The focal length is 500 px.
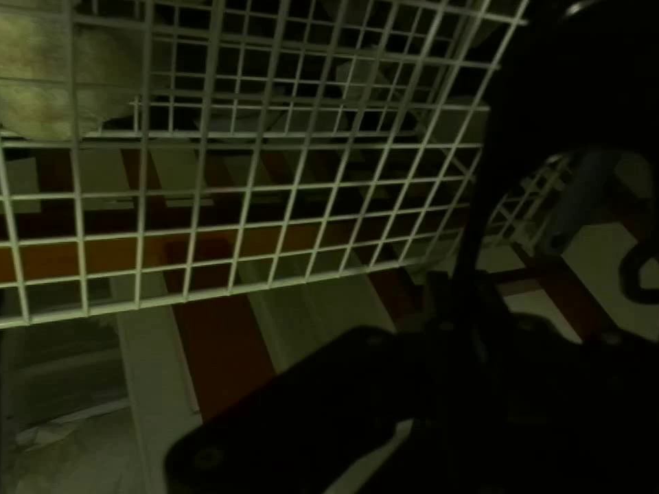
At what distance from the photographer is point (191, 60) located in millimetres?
443

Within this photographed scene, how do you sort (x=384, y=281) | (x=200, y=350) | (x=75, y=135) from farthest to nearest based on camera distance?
(x=384, y=281)
(x=200, y=350)
(x=75, y=135)

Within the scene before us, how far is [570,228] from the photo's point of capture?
412mm

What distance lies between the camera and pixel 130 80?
355 mm

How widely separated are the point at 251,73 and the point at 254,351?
29.8 centimetres

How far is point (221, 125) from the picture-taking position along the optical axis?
0.508 metres

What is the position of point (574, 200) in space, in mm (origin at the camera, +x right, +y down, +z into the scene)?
(196, -37, 392)

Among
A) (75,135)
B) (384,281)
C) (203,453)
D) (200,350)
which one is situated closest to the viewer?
(203,453)

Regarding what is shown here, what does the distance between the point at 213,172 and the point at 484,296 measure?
640mm

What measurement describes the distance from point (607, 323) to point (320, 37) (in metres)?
0.737

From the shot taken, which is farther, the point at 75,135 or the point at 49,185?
the point at 49,185

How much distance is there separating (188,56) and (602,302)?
0.840 meters

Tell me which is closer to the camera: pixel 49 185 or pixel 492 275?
pixel 49 185

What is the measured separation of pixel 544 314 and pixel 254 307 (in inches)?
22.58

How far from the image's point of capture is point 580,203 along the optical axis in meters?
0.391

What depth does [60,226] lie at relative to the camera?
0.613m

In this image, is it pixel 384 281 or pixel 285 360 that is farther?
pixel 384 281

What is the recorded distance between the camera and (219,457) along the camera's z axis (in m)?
0.085

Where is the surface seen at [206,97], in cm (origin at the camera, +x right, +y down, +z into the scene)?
(-5.6, -6.9, 23.8)

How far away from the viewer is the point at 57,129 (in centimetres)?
33.0

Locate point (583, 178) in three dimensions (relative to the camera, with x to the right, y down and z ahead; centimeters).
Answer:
(19.5, -5.3, 37.6)

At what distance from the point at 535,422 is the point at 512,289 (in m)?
0.902

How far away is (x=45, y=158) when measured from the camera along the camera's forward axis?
0.665 m
